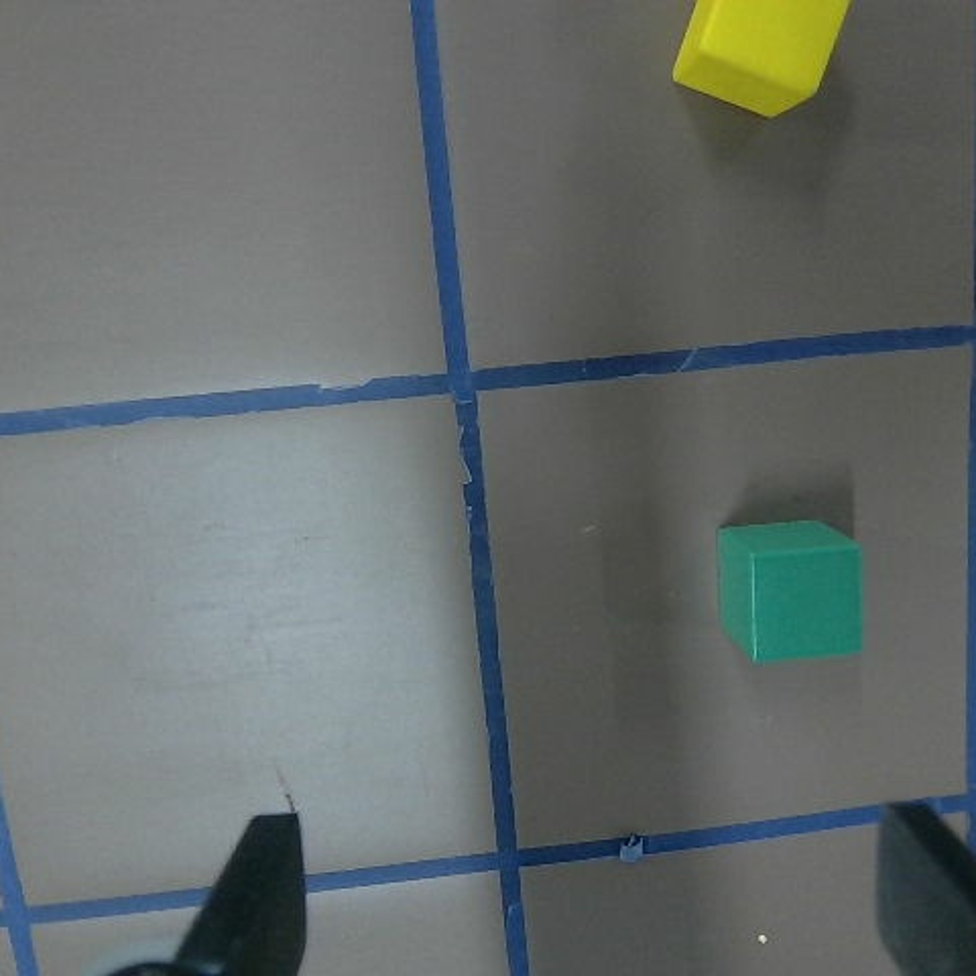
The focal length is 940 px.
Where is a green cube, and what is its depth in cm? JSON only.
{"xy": [789, 588], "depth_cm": 39.9}
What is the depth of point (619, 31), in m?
0.398
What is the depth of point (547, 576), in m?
0.443
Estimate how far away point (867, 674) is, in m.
0.464
